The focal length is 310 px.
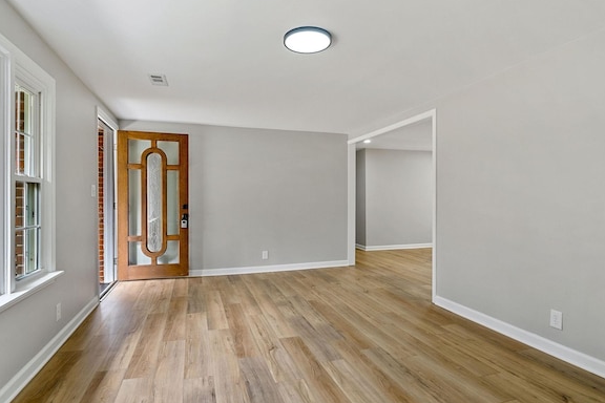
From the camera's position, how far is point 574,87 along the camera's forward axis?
2370 millimetres

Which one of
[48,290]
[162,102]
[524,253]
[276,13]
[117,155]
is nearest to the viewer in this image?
[276,13]

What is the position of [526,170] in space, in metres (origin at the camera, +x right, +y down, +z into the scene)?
(1.89, -0.26, 2.71)

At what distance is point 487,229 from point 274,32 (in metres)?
2.58

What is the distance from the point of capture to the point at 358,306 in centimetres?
353

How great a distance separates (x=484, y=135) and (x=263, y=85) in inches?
87.3

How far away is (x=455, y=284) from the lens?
3391 mm

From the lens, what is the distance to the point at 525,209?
2723 millimetres

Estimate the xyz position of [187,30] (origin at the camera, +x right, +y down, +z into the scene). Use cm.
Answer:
(-79, -117, 212)

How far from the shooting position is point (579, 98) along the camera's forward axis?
234cm

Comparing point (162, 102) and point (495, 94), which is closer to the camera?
point (495, 94)

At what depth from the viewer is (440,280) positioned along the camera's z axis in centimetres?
359

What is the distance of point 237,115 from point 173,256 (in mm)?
2323

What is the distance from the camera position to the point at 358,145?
22.7ft

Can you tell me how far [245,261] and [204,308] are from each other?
5.36 ft

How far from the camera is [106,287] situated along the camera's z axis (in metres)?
4.11

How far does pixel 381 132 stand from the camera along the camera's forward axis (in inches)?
184

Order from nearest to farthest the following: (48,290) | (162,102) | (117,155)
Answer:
(48,290)
(162,102)
(117,155)

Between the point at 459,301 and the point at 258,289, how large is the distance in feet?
7.81

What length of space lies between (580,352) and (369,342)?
1486 millimetres

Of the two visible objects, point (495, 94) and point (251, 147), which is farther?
point (251, 147)

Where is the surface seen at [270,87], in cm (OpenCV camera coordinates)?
(-34, -118, 323)

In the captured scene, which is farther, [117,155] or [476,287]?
[117,155]
